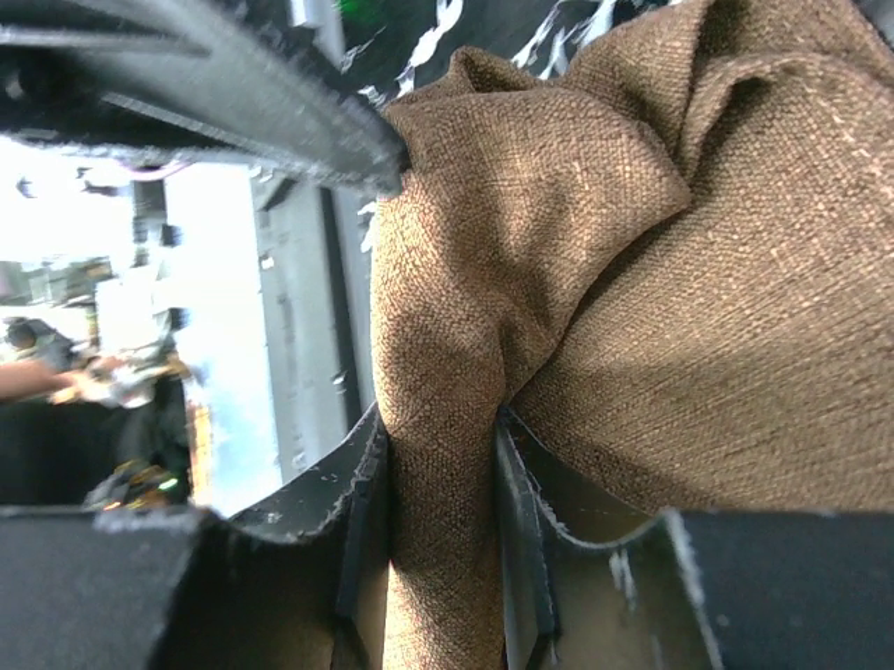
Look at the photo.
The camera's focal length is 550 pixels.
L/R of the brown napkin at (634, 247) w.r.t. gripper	right
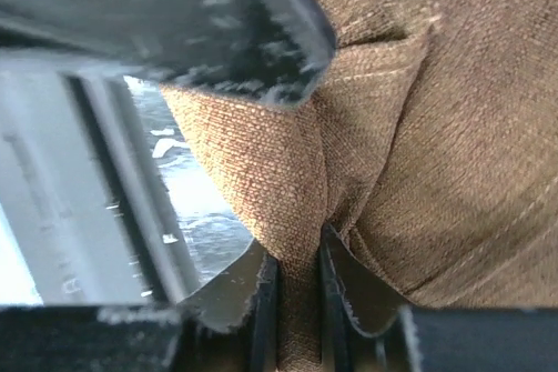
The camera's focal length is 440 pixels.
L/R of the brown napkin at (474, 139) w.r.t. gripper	right
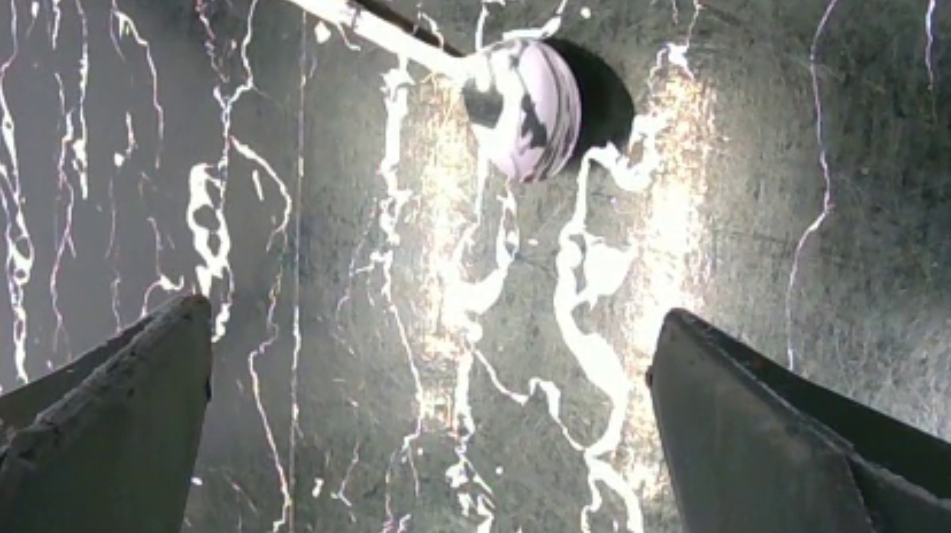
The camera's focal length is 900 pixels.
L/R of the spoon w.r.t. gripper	right
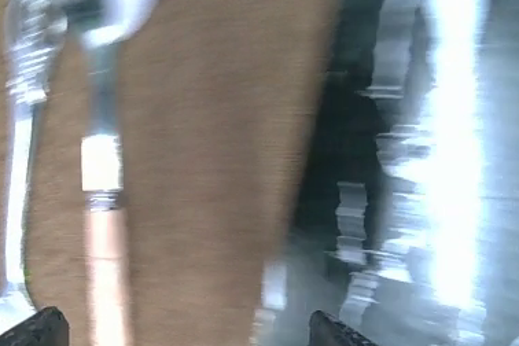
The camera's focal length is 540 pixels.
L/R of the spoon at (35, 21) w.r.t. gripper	left
